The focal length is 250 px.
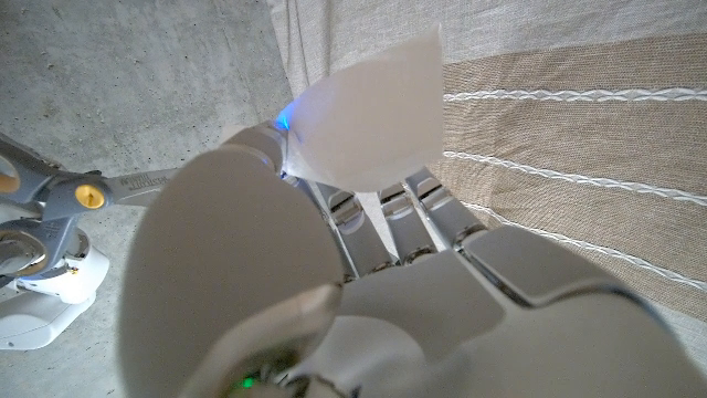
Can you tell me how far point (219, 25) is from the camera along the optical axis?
67.9cm

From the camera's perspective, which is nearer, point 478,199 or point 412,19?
point 412,19

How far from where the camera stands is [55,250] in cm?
18.6

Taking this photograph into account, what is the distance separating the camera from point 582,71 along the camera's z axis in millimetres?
310

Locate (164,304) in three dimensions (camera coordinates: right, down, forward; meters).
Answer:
(-0.032, 0.016, 0.043)

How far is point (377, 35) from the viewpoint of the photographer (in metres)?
0.512

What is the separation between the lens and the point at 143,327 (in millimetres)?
40

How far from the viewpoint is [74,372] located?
694 mm

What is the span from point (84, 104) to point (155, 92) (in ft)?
0.459

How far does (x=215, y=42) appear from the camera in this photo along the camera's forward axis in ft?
2.250

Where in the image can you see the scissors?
(50,205)

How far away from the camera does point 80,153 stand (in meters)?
0.584

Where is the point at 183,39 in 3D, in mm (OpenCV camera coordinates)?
(-429, -399, 644)

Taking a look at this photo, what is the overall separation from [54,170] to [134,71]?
0.603m

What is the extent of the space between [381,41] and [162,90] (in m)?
0.573

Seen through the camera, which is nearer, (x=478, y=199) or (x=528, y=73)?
(x=528, y=73)

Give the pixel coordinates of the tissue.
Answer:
[370,115]

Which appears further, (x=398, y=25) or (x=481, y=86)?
(x=398, y=25)

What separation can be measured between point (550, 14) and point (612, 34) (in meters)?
0.070
